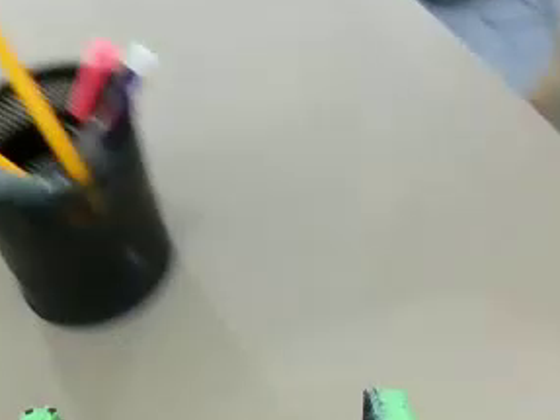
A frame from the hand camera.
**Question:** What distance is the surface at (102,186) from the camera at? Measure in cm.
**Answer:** 27.1 cm.

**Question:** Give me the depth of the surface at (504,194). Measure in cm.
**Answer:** 36.0 cm.

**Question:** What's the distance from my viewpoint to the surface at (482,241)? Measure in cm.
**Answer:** 34.2 cm.

